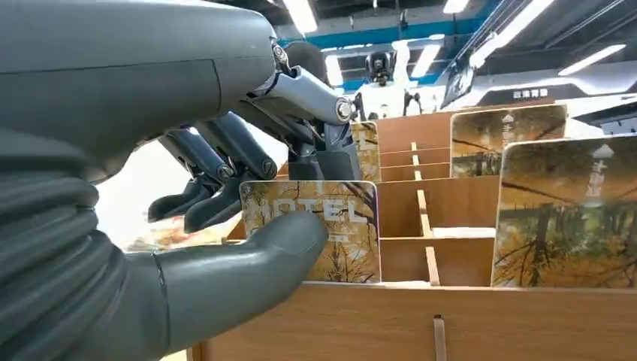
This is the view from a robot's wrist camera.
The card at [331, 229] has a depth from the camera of 4.5 inches.
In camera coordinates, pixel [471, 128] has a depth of 6.0 inches.
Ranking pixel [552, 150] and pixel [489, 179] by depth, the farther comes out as pixel [489, 179].
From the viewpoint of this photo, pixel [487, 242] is 4.8 inches away.
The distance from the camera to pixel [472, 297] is 4.0 inches.
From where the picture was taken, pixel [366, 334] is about 4.4 inches away.
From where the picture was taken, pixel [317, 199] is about 4.5 inches away.
